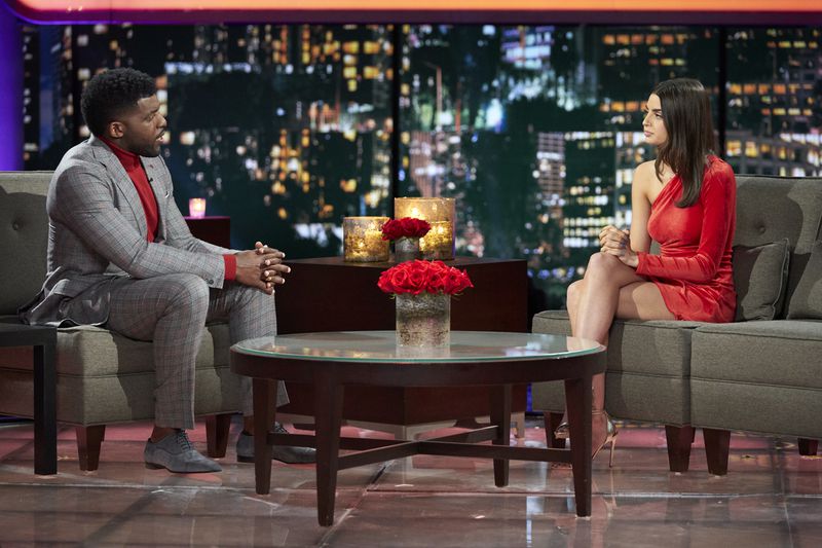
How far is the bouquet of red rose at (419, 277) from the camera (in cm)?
735.9
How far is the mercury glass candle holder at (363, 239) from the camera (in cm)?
977.3
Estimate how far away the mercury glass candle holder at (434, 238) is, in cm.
982.0
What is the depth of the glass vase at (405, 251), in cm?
944.5
